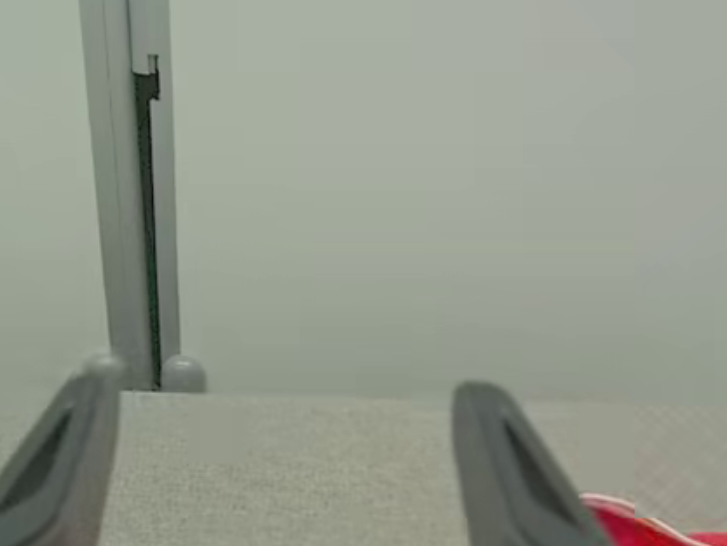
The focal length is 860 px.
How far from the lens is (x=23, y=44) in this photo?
0.648 meters

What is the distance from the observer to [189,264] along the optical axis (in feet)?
2.343

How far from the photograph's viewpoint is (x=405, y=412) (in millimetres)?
454

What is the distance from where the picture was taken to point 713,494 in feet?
1.294

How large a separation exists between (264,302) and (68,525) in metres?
0.648

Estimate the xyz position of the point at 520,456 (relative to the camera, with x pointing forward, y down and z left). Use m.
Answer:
(0.094, 0.020, -0.017)

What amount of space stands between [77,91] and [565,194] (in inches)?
15.32

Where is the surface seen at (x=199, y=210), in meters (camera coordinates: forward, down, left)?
(0.699, -0.051, 0.134)

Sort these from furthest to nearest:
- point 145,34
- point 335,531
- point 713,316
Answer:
point 713,316 > point 145,34 > point 335,531

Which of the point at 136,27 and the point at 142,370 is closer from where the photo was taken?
the point at 136,27

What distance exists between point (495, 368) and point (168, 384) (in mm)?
288

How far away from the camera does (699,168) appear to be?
689 millimetres

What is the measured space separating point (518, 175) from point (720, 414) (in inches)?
10.73

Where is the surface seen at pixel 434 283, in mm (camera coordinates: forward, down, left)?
(722, 9, -59)

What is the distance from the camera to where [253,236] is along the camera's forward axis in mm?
707

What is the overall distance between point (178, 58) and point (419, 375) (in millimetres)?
330

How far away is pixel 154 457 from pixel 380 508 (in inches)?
4.25

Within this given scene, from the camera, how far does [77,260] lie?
71.0cm

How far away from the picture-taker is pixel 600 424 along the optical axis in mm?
453

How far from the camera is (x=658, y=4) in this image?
0.645 metres

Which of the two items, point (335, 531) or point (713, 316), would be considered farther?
point (713, 316)

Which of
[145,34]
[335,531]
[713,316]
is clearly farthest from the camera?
[713,316]
